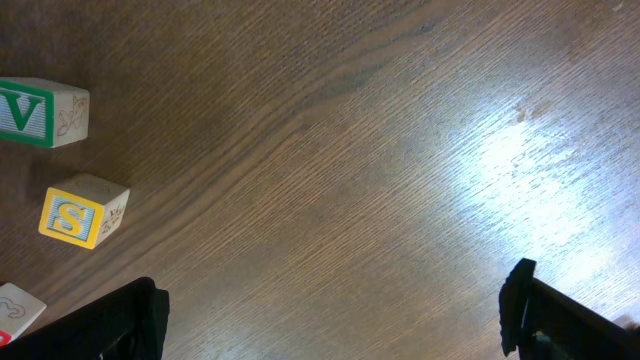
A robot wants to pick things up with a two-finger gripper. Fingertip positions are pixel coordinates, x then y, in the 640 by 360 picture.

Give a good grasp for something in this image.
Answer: [[80, 250], [112, 151]]

